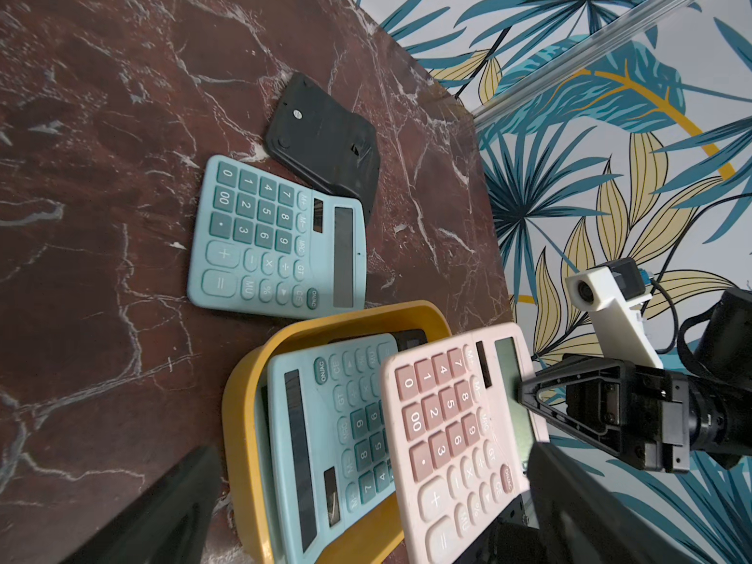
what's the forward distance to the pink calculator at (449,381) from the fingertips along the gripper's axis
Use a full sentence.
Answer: The fingertips would come level with the pink calculator at (449,381) after a forward move of 4.1 inches.
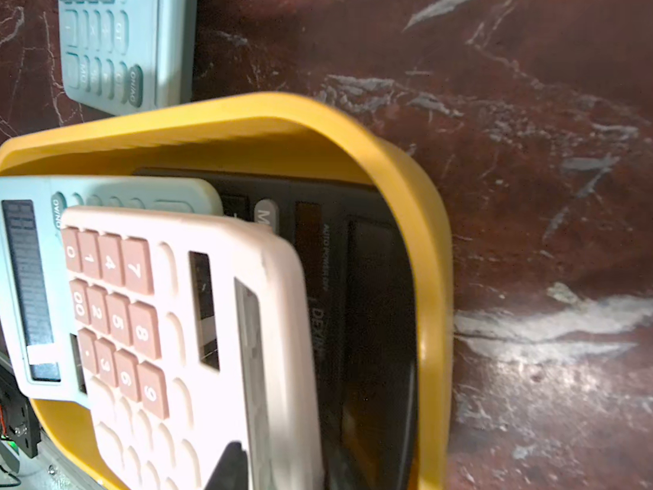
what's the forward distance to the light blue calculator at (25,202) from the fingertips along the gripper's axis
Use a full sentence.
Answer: The fingertips would come level with the light blue calculator at (25,202) after a forward move of 5.0 inches.
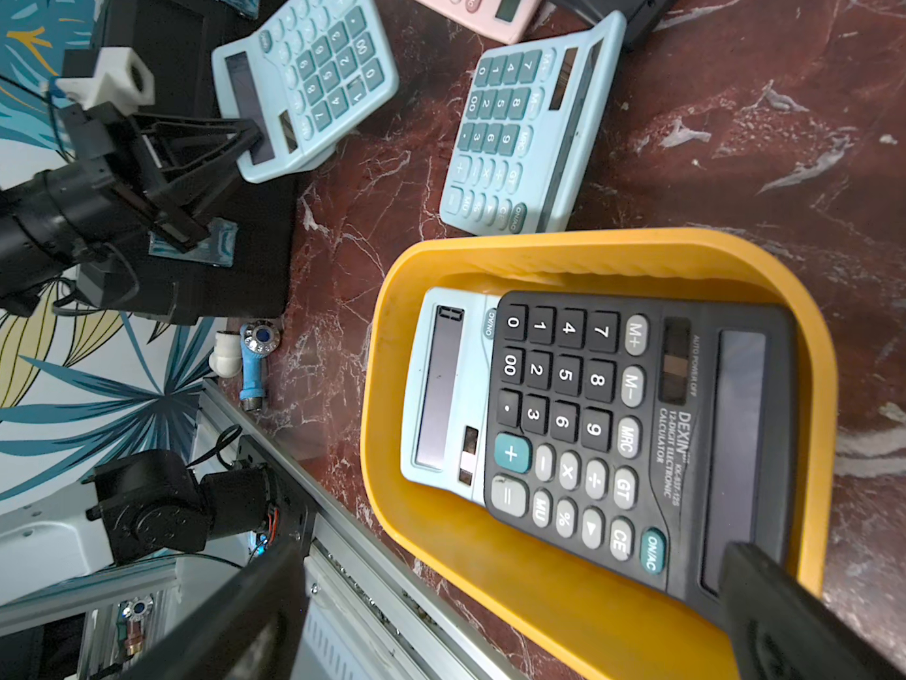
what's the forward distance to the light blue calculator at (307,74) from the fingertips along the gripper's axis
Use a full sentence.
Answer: The fingertips would come level with the light blue calculator at (307,74) after a forward move of 12.6 inches.
